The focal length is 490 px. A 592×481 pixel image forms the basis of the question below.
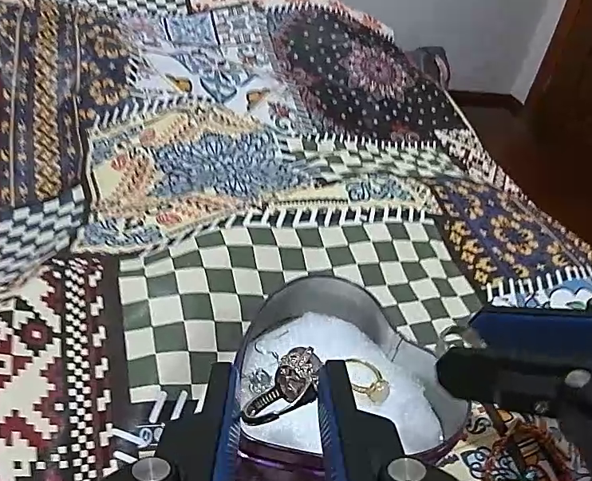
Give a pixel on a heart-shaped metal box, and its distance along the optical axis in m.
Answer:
(428, 419), 0.186 m

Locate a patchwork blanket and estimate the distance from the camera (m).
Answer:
(41, 299), 0.213 m

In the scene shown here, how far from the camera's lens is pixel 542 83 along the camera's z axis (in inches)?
75.94

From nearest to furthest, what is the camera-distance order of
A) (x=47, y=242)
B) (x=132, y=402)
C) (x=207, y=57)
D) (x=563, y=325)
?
(x=563, y=325) < (x=132, y=402) < (x=47, y=242) < (x=207, y=57)

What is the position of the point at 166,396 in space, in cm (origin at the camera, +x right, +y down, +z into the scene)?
(-5.4, 6.5, 19.4)

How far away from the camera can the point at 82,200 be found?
1.291ft

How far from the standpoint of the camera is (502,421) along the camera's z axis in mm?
218

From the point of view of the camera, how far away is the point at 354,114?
1.980 feet

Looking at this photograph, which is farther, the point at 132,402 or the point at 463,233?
the point at 463,233

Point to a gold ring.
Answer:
[370, 379]

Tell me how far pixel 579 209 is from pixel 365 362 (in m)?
1.862

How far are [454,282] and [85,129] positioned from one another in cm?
36.2

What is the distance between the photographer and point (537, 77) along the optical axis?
1.956 metres

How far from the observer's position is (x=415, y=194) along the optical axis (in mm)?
341

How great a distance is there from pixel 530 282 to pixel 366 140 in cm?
31.1

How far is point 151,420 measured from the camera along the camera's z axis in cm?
18.5

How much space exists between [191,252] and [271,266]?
44 millimetres

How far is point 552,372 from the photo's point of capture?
0.405 ft

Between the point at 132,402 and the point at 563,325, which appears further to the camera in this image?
the point at 132,402

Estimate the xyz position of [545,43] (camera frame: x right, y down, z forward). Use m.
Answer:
(1.118, -0.885, 1.865)
